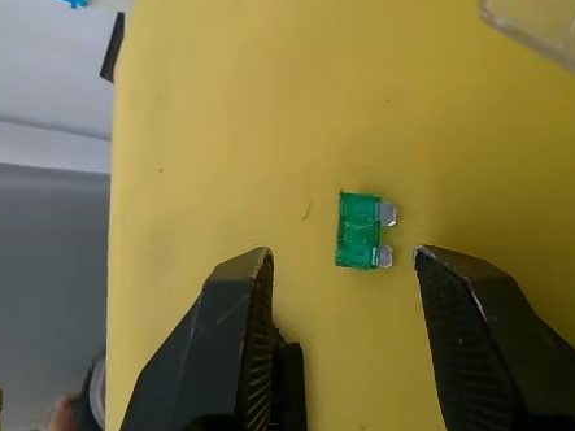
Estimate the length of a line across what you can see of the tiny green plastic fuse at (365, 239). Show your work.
True size ≈ 1.7 cm
Edges: (363, 269), (369, 193)
Size in pixels = √((369 − 363)² + (269 − 193)²) = 76 px
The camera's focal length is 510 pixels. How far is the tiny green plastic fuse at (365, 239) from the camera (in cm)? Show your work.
Depth = focal length × true size ÷ size in pixels = 510 × 1.7 ÷ 76 = 11.4 cm
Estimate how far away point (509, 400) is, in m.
0.062
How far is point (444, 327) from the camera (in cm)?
8.5
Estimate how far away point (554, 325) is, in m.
0.075
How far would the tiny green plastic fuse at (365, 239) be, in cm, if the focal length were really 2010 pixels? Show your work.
Depth = focal length × true size ÷ size in pixels = 2010 × 1.7 ÷ 76 = 45.0 cm
